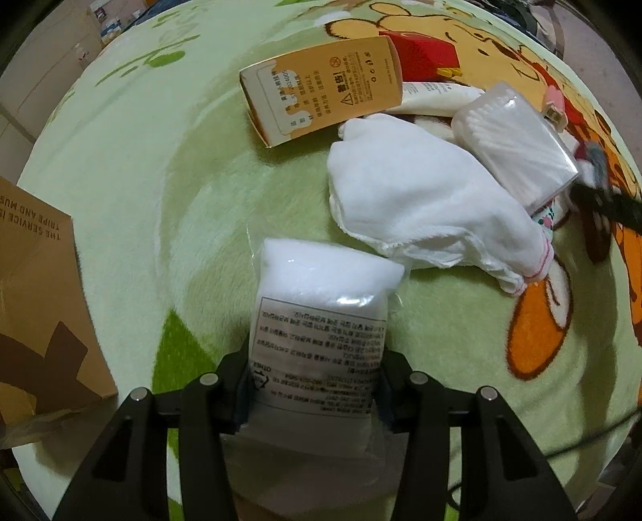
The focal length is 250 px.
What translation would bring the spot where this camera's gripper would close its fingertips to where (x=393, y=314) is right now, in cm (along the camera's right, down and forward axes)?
(3.1, -1.7, -3.9)

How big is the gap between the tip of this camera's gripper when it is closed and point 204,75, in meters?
0.204

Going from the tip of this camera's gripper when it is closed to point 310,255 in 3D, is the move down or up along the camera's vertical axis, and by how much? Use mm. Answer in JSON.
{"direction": "up", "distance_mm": 39}

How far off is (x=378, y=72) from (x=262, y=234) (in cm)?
9.4

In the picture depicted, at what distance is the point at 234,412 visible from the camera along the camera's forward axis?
64 millimetres

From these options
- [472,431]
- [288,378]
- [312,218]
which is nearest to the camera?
[472,431]

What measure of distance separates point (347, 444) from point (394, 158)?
0.377 feet

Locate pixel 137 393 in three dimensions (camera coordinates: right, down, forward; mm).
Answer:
(-61, 43, 60)

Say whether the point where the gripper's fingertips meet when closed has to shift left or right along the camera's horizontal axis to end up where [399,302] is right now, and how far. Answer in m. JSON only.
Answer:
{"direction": "right", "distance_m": 0.033}

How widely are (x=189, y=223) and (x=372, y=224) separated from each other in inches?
3.16

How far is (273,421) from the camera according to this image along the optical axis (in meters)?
0.079

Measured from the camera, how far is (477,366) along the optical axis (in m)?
0.082

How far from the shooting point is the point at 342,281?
3.24 inches

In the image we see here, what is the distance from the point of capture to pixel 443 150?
89mm

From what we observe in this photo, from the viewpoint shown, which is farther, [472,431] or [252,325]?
[252,325]

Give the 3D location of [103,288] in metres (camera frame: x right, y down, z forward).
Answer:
(-0.114, 0.011, 0.097)

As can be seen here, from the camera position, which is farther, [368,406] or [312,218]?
[312,218]

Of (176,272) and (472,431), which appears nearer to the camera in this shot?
(472,431)

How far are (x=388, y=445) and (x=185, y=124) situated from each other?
201mm

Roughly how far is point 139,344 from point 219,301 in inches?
1.90

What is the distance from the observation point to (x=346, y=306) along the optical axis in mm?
80

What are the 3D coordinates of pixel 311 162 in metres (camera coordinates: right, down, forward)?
(-0.001, -0.050, 0.108)

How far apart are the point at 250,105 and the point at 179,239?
68mm

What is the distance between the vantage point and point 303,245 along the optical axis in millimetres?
88

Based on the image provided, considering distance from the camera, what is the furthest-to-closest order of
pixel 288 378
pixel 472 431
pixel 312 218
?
pixel 312 218, pixel 288 378, pixel 472 431

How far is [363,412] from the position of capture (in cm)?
7.9

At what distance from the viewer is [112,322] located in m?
0.093
